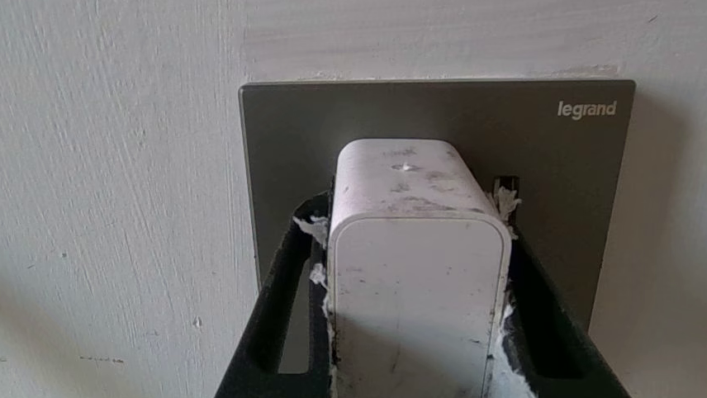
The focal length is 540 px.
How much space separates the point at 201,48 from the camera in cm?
13.8

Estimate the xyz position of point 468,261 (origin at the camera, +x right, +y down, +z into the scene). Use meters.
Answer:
(0.020, 0.011, 0.095)

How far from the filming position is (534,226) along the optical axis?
141 mm

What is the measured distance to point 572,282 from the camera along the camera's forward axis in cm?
14.6

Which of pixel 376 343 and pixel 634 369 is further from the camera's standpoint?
pixel 634 369

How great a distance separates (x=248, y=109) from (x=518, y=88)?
0.216ft

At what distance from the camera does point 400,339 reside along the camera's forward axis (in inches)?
3.97

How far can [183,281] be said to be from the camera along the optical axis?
0.522 feet

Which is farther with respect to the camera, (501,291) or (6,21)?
(6,21)

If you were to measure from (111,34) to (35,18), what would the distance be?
0.064ft

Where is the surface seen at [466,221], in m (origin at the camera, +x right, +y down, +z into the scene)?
(0.019, 0.004, 0.093)

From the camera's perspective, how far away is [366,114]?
134 millimetres

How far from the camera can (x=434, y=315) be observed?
99mm

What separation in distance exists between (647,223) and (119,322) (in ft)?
0.519

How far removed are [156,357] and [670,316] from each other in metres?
0.157

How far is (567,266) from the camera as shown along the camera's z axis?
0.473 feet

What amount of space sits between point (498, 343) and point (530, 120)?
5.9 centimetres

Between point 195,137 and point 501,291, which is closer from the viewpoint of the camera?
point 501,291

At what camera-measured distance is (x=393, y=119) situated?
0.439 ft

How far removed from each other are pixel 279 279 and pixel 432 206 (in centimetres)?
3.4

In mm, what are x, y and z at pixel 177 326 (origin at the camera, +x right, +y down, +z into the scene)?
(-55, 40, 164)
